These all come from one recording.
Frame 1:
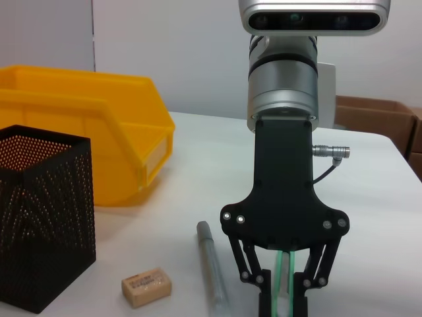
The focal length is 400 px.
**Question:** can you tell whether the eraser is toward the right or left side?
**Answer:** left

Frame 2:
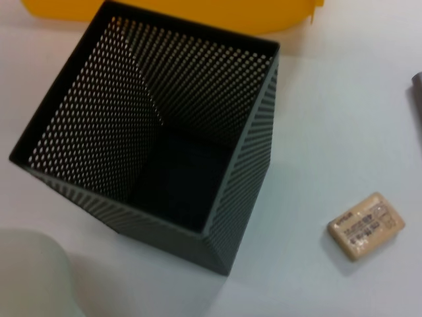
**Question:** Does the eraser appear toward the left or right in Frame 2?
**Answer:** right

